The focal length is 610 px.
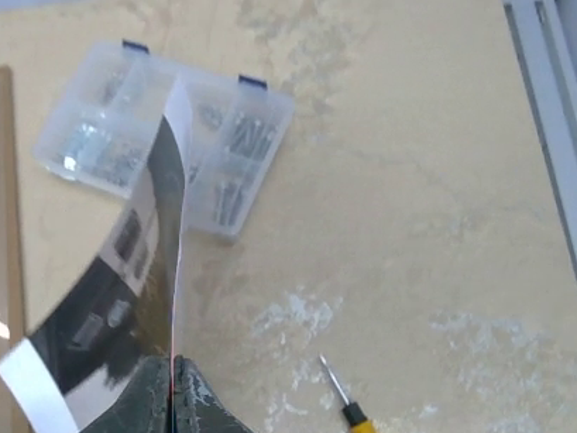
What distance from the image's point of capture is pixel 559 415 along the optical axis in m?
0.488

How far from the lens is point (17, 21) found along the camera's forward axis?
0.624 m

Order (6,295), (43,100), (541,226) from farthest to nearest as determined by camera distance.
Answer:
(43,100)
(541,226)
(6,295)

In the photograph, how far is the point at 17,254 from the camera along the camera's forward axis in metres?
0.519

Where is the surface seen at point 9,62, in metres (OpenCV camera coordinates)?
(-0.287, -0.160, 0.603)

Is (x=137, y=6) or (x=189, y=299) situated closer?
(x=189, y=299)

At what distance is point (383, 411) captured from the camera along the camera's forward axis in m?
0.483

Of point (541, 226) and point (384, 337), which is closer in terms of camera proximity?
point (384, 337)

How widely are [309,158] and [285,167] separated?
0.023m

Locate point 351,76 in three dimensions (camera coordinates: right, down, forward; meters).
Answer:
(0.056, -0.129, 0.603)

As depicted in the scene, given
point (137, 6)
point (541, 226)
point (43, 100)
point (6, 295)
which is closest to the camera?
point (6, 295)

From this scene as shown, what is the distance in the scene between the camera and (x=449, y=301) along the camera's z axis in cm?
52.0

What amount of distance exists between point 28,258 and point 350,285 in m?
0.283

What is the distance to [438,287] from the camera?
1.722ft

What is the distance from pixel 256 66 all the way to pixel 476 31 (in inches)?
8.17

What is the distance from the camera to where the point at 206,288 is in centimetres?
51.6

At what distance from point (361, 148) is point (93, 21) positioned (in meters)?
0.304

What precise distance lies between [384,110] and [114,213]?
10.34 inches

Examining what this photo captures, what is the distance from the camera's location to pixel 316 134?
0.578 meters

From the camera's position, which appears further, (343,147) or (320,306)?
(343,147)

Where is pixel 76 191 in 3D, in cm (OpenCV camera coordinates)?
(-19.6, -2.4, 54.8)

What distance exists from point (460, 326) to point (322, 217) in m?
0.142

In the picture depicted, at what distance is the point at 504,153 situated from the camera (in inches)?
22.65
